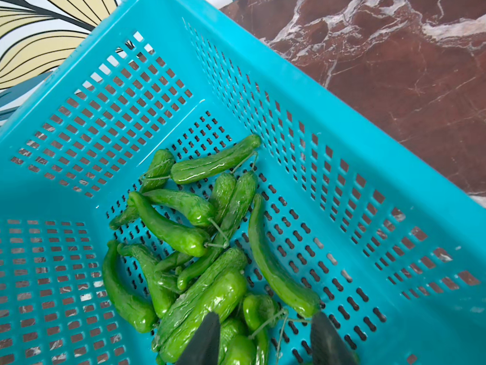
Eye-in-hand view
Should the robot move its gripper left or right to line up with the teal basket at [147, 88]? left
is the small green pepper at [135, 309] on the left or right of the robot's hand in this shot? left
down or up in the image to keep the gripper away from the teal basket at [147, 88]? down
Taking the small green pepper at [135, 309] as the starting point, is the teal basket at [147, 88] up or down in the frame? up
